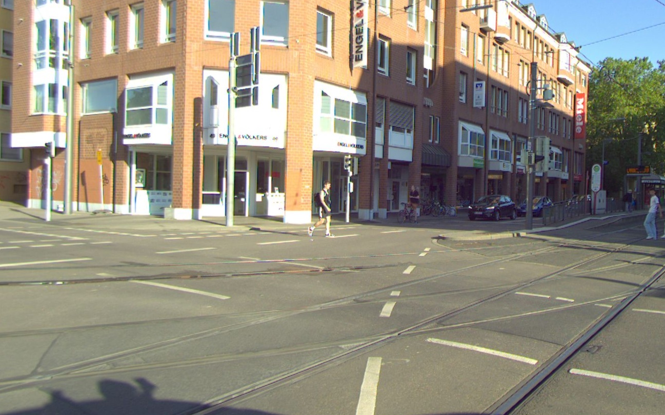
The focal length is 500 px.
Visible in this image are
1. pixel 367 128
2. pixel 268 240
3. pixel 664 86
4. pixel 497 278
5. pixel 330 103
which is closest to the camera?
pixel 497 278

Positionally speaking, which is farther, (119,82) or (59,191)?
(59,191)

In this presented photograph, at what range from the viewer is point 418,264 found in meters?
9.48

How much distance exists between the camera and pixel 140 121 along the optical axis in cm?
2349

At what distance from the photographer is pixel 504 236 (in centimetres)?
1481

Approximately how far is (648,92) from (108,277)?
73997 millimetres

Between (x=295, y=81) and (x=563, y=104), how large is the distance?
41802mm

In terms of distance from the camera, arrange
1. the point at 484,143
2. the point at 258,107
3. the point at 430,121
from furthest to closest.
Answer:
the point at 484,143 → the point at 430,121 → the point at 258,107

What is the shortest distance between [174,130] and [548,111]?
134ft

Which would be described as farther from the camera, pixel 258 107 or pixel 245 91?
pixel 258 107

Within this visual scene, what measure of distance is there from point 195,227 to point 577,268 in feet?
43.9

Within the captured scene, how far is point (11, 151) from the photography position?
122ft

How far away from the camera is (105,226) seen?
18.8 metres

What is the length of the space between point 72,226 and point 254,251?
10.2 metres

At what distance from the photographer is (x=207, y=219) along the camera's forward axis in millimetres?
21181

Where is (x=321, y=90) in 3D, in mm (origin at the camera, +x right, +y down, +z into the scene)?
(-577, -6261, 28122)

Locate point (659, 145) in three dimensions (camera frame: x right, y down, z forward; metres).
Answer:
(42.09, -7.70, 61.15)

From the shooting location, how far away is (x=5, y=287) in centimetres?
729

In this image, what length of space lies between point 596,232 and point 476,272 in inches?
416

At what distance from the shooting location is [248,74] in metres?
19.6

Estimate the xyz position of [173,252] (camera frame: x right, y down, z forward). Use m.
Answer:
(-3.36, 0.92, 11.17)

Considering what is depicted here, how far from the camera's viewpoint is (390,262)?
9740 mm

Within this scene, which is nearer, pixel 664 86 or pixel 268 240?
pixel 268 240
